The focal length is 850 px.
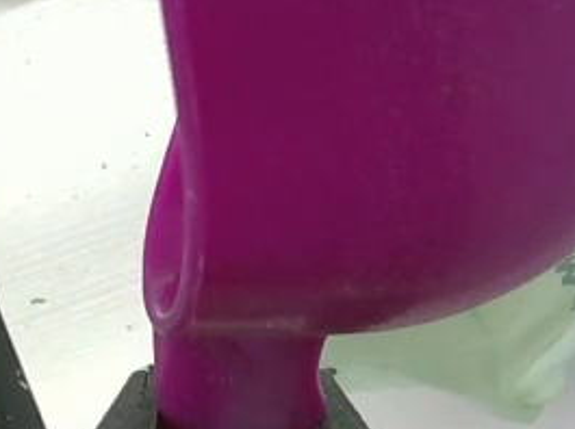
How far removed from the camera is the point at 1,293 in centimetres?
48.2

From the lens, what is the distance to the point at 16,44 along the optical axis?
48.8 cm

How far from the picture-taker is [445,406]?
465 mm

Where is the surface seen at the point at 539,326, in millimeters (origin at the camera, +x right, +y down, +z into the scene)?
(75, 34, 253)

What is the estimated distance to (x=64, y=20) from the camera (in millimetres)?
487

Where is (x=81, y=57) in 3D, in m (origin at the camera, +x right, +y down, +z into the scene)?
(-0.117, -0.088, 0.485)

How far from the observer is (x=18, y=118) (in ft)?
1.595

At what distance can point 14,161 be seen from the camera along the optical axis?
1.592ft

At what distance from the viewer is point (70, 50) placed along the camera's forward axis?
486 mm

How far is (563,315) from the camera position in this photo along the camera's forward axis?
0.818ft

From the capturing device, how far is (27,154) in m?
0.485
